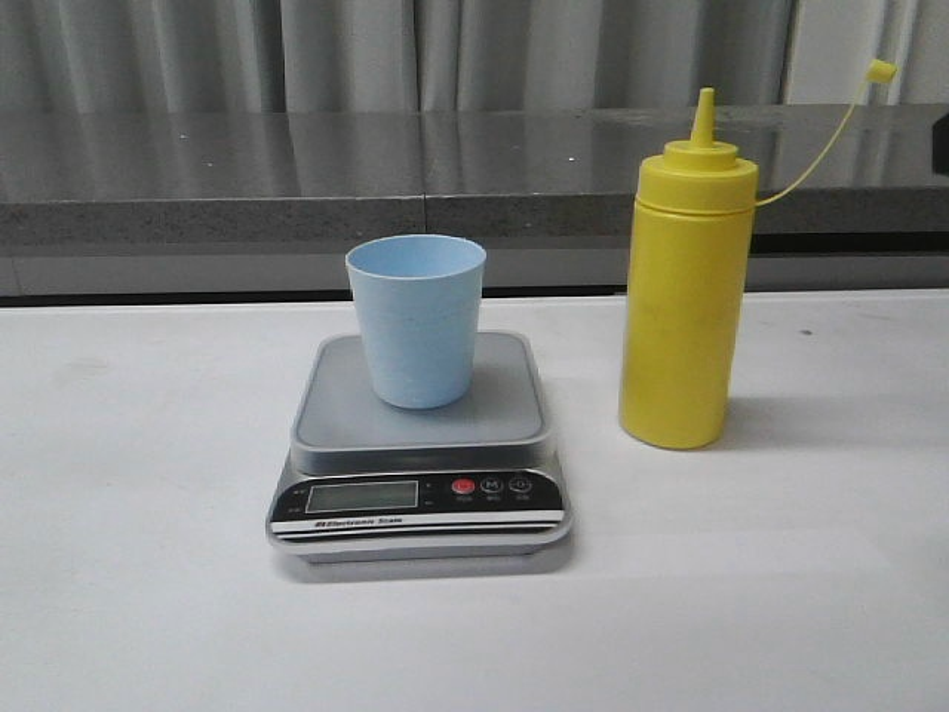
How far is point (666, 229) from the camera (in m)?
0.39
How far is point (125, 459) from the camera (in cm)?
43.5
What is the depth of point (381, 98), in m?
1.20
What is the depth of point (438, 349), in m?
0.39
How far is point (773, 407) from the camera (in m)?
0.48
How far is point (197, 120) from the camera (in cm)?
122.2
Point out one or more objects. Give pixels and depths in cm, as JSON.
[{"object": "grey digital kitchen scale", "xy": [368, 478], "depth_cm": 37.7}, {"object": "grey curtain", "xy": [58, 57], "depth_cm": 126.4}]
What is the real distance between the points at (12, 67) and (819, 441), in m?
1.34
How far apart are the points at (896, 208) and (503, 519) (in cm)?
49.4
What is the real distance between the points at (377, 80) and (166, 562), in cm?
99.9
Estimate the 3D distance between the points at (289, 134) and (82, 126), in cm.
38.2
